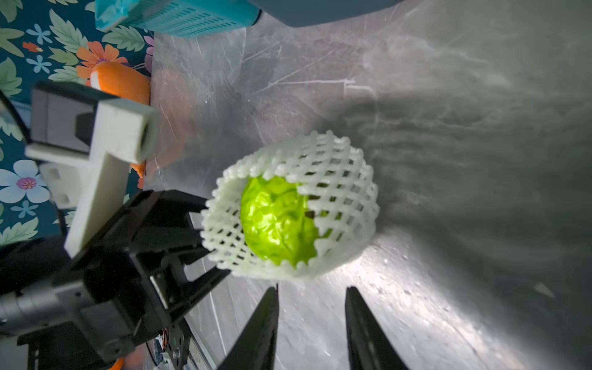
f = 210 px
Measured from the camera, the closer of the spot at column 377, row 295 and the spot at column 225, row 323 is the spot at column 377, row 295.
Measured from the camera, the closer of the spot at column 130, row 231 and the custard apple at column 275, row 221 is the custard apple at column 275, row 221.
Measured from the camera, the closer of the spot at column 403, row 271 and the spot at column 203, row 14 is the spot at column 403, row 271.
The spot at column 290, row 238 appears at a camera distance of 3.9 inches.
